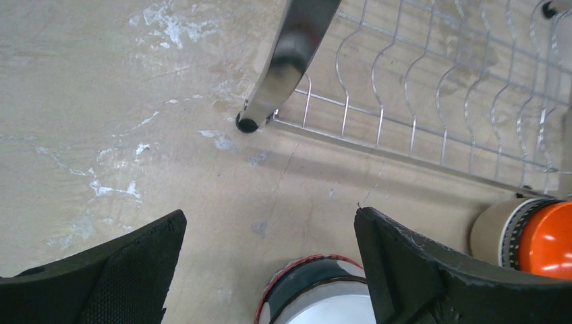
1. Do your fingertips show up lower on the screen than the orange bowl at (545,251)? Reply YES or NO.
NO.
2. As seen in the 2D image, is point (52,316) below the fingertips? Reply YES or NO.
YES.
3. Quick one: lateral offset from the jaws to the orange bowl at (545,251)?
Right: 0.274 metres.
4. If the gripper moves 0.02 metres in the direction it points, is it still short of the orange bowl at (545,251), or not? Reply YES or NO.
YES.
